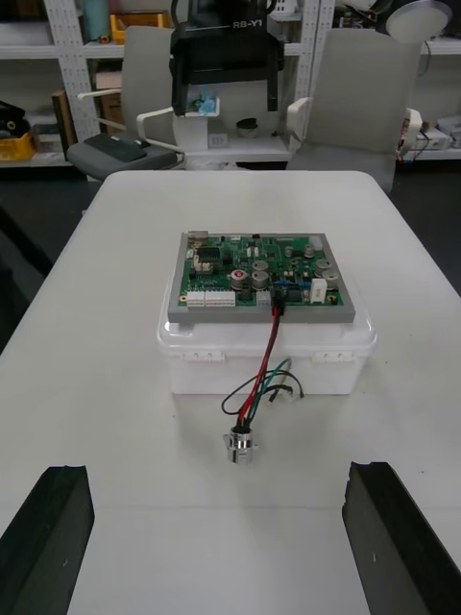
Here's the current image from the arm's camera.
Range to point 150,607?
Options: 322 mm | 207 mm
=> 322 mm
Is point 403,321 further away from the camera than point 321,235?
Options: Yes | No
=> Yes
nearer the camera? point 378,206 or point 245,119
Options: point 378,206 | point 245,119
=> point 378,206
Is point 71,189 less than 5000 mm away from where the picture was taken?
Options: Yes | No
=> Yes
